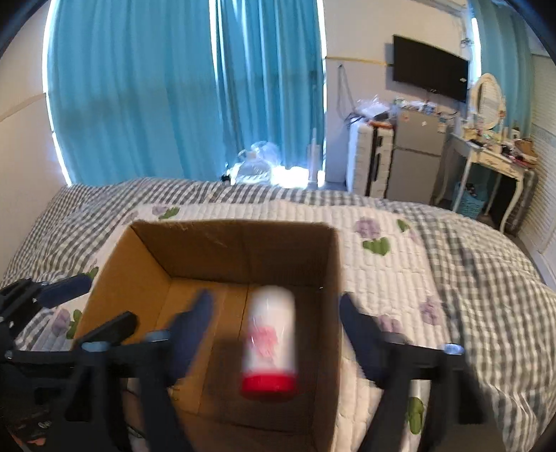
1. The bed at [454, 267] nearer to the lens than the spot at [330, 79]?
yes
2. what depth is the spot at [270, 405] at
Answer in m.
0.161 metres
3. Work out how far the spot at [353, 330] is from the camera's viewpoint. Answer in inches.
3.5 inches
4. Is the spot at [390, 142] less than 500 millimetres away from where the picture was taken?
no
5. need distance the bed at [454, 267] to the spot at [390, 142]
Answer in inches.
50.7 inches
